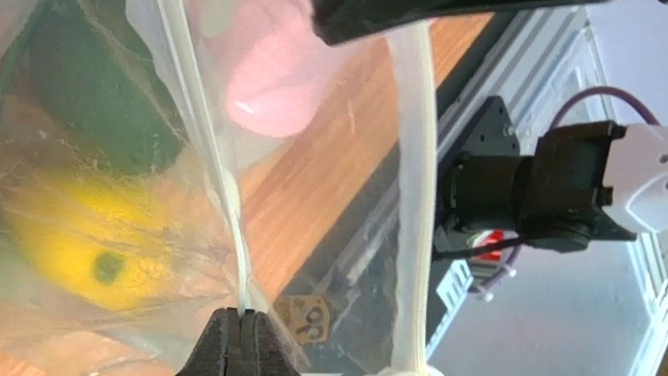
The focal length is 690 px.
The distance from the camera to pixel [314, 160] is 488 millimetres.
The estimated depth of pixel [623, 127] from the camera is 502 millimetres.
The distance between the lens and pixel [457, 45] is 621 millimetres.
